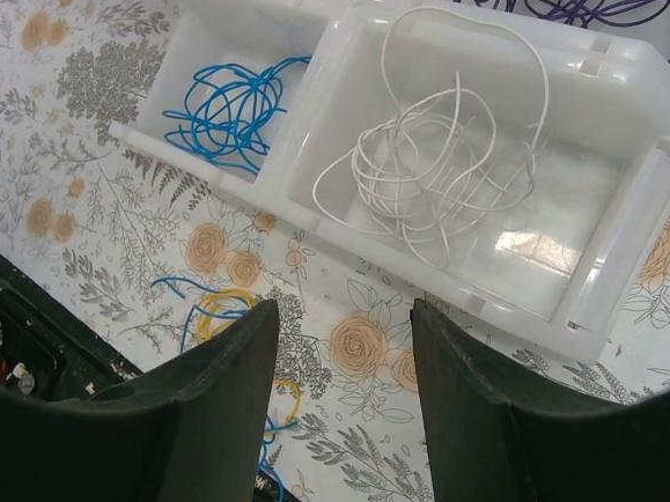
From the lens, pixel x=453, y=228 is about 11 in away.
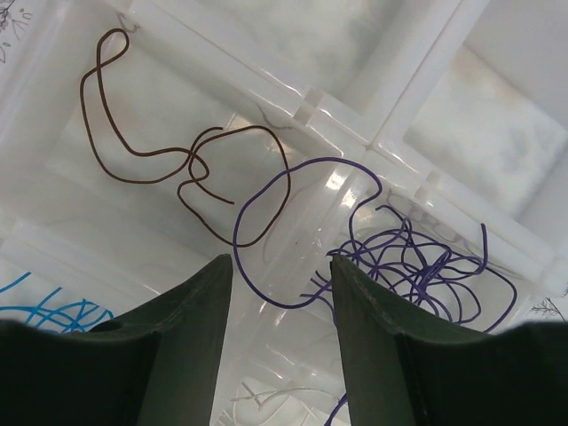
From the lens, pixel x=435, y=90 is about 10 in away.
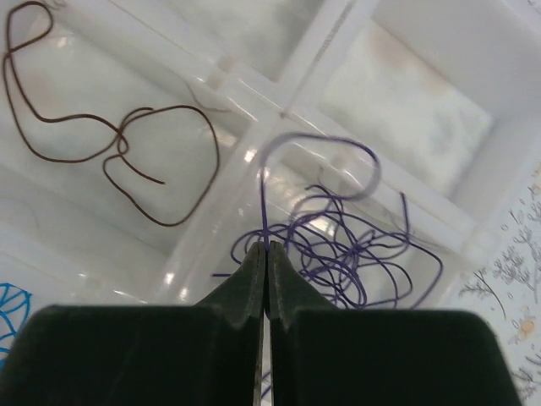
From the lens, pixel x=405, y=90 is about 10 in away.
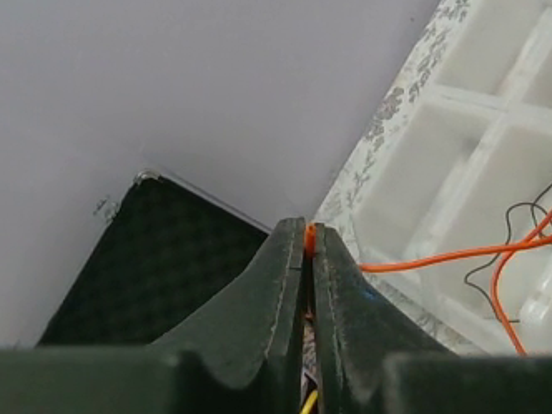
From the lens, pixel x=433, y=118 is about 25 in away.
